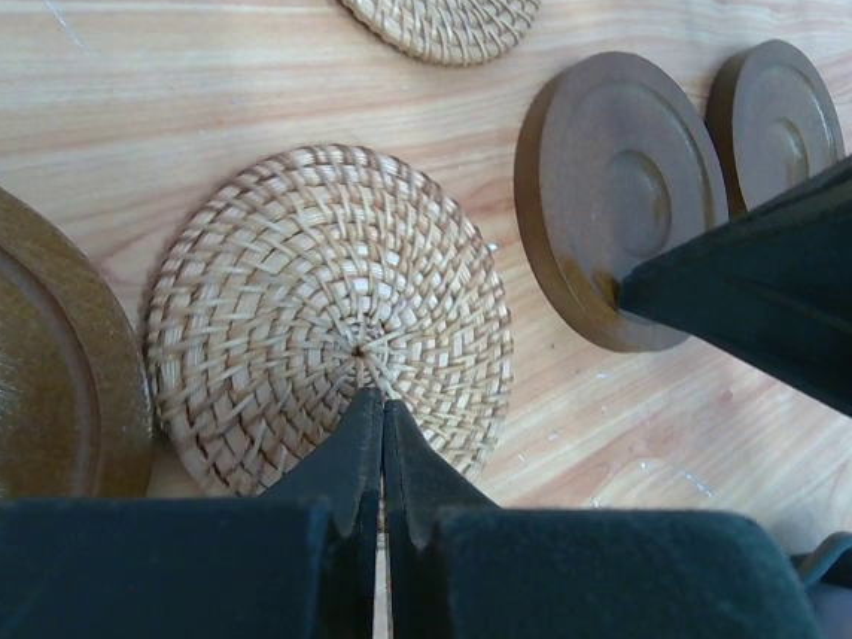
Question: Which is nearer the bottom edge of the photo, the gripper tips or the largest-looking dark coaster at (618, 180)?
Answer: The gripper tips

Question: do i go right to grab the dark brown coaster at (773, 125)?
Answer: Yes

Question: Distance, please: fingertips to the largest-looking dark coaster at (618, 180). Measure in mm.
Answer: Approx. 127 millimetres

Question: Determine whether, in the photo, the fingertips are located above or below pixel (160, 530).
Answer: Above

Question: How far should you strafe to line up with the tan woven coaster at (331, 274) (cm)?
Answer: Left 1.3 centimetres

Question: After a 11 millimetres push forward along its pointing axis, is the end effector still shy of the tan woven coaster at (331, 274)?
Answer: Yes

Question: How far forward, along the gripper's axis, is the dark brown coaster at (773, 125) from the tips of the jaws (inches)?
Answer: Approx. 6.7 inches

